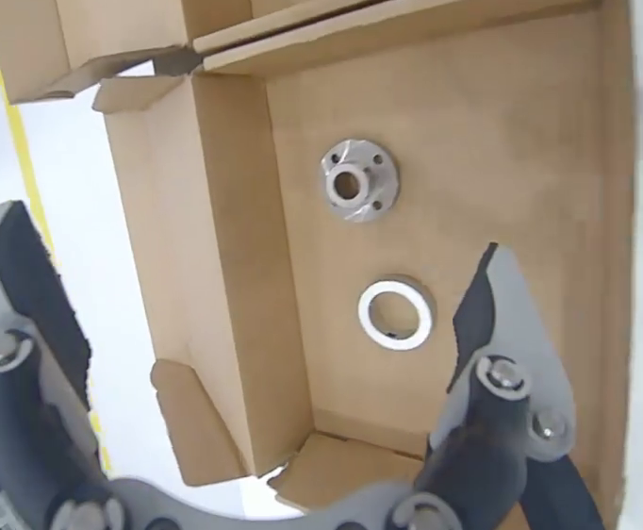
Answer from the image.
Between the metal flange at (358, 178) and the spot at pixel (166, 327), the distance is 324 millimeters.
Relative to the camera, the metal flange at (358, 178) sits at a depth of 286 millimeters.
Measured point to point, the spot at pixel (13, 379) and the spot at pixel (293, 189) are 278 millimeters apart.
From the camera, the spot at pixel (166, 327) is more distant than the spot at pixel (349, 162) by 221 millimeters.
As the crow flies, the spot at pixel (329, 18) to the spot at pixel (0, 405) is 220 millimeters.
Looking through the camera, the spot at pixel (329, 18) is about 220 millimeters away.
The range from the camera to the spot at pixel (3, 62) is 360 millimeters.
